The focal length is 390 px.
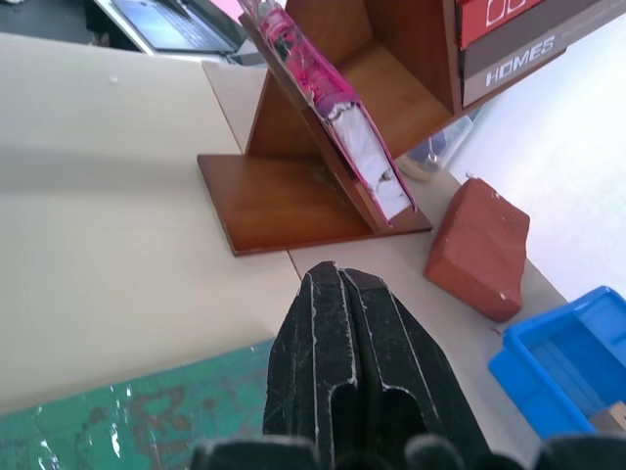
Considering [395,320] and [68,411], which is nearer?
[395,320]

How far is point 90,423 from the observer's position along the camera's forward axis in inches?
9.54

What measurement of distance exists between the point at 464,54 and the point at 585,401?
417 mm

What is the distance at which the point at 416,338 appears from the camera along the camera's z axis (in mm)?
67

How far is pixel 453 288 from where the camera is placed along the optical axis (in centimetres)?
47.8

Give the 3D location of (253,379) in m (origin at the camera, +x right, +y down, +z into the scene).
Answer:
(-0.043, 0.112, 0.298)

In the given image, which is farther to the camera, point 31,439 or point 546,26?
point 546,26

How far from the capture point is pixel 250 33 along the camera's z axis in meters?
0.331

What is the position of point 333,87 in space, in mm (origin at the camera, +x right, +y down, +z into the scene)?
(14, -88, 232)

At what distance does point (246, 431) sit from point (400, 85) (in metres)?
0.366

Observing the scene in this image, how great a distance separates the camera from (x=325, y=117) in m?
0.231

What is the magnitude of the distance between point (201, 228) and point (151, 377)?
175 millimetres

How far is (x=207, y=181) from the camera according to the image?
452 mm

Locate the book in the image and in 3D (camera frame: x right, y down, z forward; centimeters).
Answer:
(336, 109), at (1.6, -7.3, 22.5)

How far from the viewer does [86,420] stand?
0.795 feet

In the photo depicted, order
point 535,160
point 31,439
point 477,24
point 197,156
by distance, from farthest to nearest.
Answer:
point 535,160 > point 197,156 > point 477,24 > point 31,439

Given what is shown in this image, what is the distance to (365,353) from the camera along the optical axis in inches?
2.52
